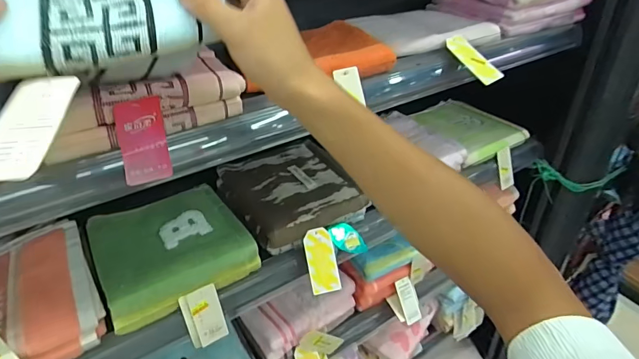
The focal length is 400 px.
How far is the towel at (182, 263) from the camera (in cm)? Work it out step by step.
Endpoints: (98, 284), (252, 236)
Physical size ≈ 21.9 cm
Size in the image = √((252 − 98)² + (284 − 236)²) = 161 px
Depth = focal length × physical size / size in the image = 400 × 21.9 / 161 = 54.4 cm
